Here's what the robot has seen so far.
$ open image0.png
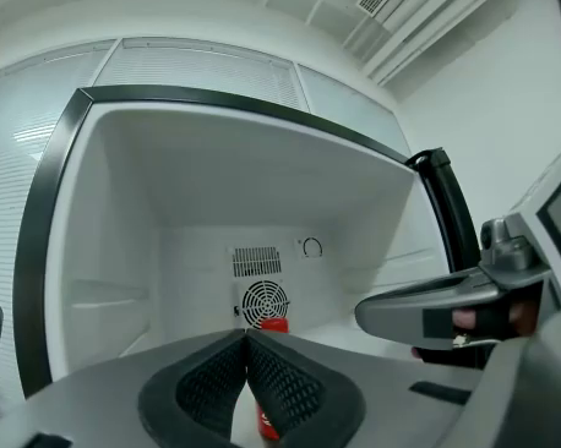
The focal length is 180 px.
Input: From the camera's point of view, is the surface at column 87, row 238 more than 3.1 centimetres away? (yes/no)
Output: Yes.
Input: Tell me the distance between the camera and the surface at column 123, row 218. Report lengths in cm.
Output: About 11.3 centimetres.
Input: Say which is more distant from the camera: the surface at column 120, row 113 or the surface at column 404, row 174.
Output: The surface at column 404, row 174.
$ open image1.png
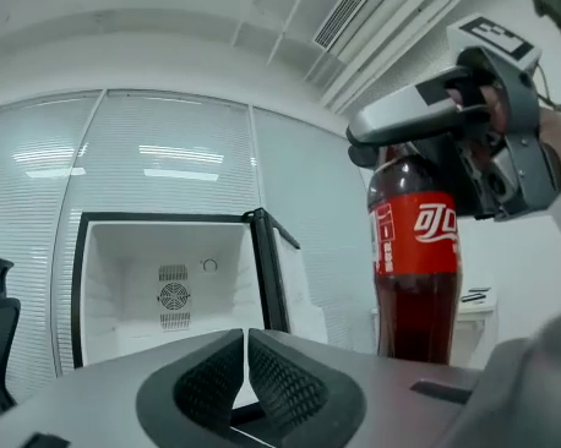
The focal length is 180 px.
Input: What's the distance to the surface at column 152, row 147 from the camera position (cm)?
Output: About 86.0 centimetres.
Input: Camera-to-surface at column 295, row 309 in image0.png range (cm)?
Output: About 31.2 centimetres.
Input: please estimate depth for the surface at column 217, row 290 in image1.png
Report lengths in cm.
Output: About 54.2 centimetres.
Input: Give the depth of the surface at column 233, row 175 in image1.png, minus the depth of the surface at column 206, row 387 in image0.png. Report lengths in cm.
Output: 99.9 centimetres.
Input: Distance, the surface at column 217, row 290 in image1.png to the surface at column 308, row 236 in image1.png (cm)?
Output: About 73.2 centimetres.
